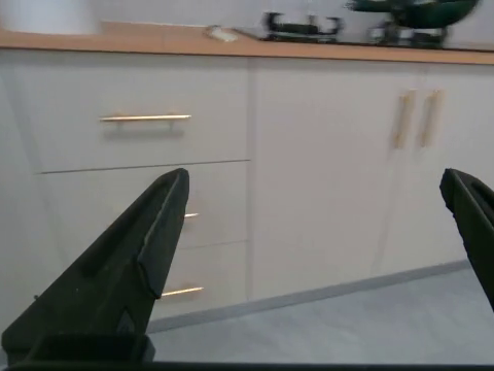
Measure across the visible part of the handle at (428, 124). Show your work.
Physical size ≈ 15.1 cm
Edges: (423, 147), (438, 90)
Size in pixels = √((438 − 423)² + (147 − 90)²) = 59 px
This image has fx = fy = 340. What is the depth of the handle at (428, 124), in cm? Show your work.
Distance from the camera = focal length × physical size / size in pixels = 340 × 15.1 / 59 = 87.0 cm
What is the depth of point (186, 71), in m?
0.62
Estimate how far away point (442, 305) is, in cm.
117.2
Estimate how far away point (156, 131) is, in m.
0.65
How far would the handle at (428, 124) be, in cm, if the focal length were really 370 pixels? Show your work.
Distance from the camera = focal length × physical size / size in pixels = 370 × 15.1 / 59 = 94.7 cm
